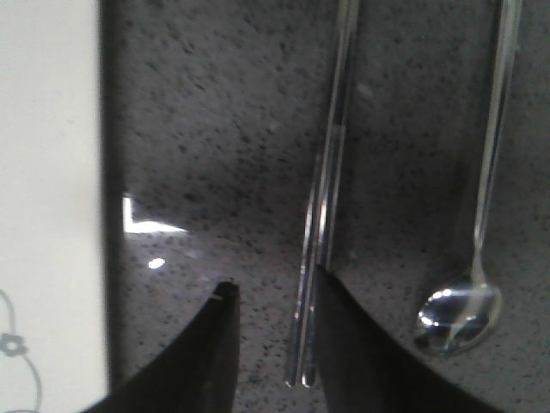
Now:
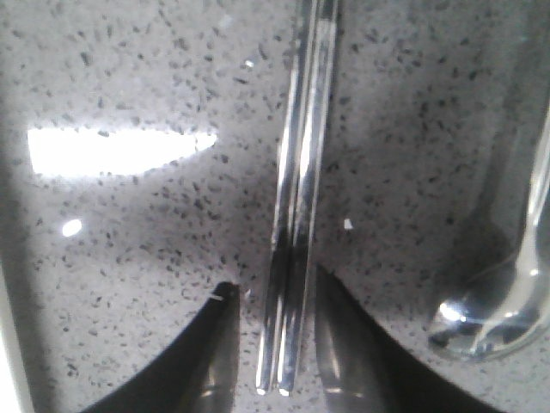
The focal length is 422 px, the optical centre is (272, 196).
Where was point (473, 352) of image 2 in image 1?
[446, 349]
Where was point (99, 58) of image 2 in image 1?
[187, 146]
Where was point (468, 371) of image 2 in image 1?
[444, 364]
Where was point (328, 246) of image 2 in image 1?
[340, 271]
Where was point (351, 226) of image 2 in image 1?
[355, 256]
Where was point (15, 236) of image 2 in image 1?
[116, 269]
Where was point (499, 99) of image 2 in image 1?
[450, 168]
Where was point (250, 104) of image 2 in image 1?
[286, 173]
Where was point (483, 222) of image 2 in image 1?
[446, 251]
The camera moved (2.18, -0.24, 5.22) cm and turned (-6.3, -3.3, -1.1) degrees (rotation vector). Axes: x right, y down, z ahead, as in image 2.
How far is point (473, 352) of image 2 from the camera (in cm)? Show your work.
Same point in image 1: (446, 349)
Lens distortion: small
Without the rotation = (446, 349) rotated by (6.3, 3.3, 1.1) degrees = (466, 305)
Parallax in y = 305 - 352 = -47 px
Pixels from centre = 305 - 196 = 109 px
Depth = (focal length · move down - pixels from centre · move ahead) / parallax = (422 · (-0.24) - 109 · 5.22) / (-47) = (-101.28 - 568.98) / (-47) = -670.26 / (-47) = 14.3 cm
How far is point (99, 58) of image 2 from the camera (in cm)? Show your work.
Same point in image 1: (187, 146)
Lens distortion: small
Without the rotation = (187, 146) rotated by (6.3, 3.3, 1.1) degrees = (212, 97)
Parallax in x = 212 - 99 = 113 px
Pixels from centre = 212 - 272 = -60 px
Depth = (focal length · move right - pixels from centre · move ahead) / parallax = (422 · 2.18 - (-60) · 5.22) / 113 = (919.96 - (-313.2)) / 113 = 1233.16 / 113 = 10.9 cm
